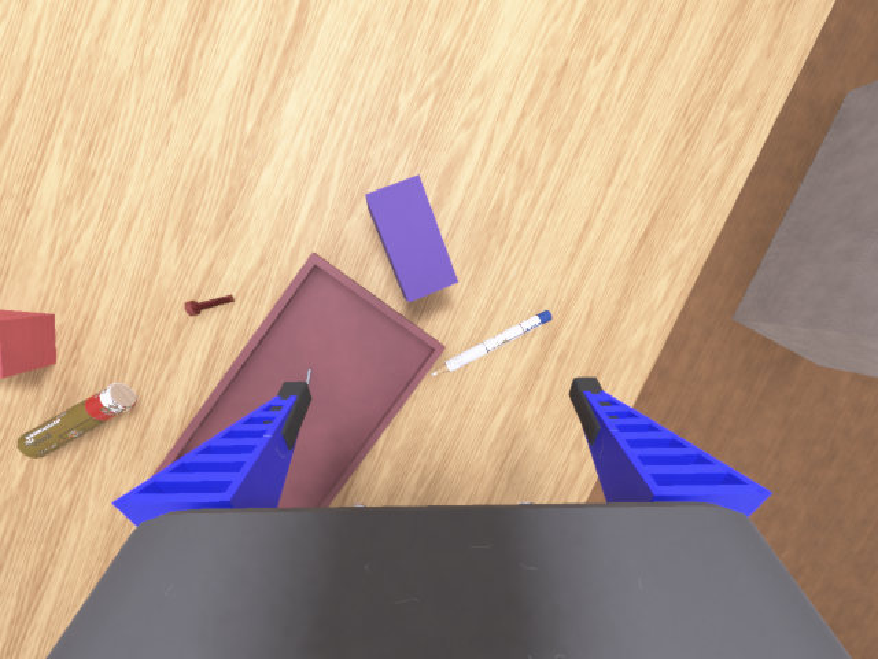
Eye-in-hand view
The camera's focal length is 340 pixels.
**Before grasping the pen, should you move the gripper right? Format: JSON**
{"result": true}

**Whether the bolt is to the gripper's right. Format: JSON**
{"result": false}

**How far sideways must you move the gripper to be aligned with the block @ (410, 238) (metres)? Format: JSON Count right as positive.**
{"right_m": -0.02}

